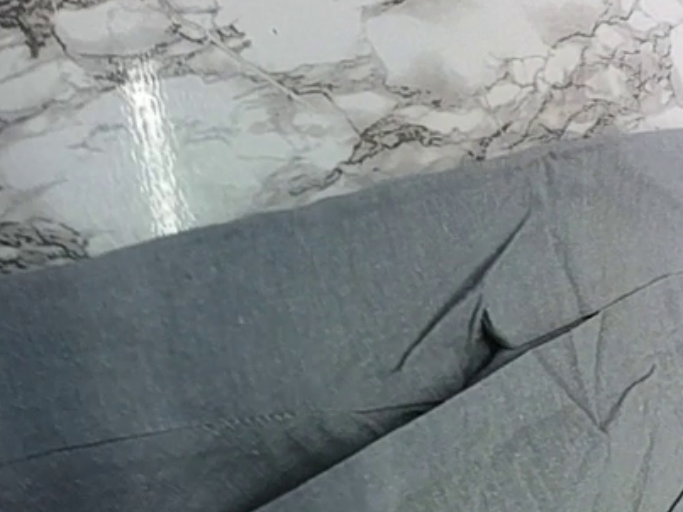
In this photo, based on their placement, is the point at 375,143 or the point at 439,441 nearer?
the point at 439,441

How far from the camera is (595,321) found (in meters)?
0.231

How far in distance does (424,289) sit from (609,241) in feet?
0.342

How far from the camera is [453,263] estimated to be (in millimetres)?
199

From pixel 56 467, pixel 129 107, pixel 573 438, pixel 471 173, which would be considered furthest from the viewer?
pixel 573 438

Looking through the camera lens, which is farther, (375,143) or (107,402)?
(375,143)

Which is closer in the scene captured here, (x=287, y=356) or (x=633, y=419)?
(x=287, y=356)

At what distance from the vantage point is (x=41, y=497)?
0.143 m

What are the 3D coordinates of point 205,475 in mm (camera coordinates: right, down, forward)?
(-42, 67, 163)

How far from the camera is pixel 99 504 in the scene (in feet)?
0.490

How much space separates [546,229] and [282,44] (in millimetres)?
125

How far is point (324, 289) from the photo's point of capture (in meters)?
0.182

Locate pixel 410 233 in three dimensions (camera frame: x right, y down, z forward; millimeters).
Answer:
(23, -8, 193)

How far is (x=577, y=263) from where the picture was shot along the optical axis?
0.755ft

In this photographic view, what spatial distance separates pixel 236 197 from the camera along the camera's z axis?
0.188 meters

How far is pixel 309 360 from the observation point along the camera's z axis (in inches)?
7.01

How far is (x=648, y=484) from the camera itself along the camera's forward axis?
9.70 inches

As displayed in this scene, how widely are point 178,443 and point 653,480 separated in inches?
9.26

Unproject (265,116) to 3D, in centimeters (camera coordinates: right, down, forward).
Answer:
(-2.6, -4.9, 19.4)

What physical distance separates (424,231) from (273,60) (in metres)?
0.081

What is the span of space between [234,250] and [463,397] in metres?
0.094

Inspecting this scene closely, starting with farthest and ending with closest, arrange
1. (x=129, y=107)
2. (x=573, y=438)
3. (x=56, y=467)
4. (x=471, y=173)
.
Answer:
(x=573, y=438) → (x=471, y=173) → (x=129, y=107) → (x=56, y=467)

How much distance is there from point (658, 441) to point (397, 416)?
6.31 inches
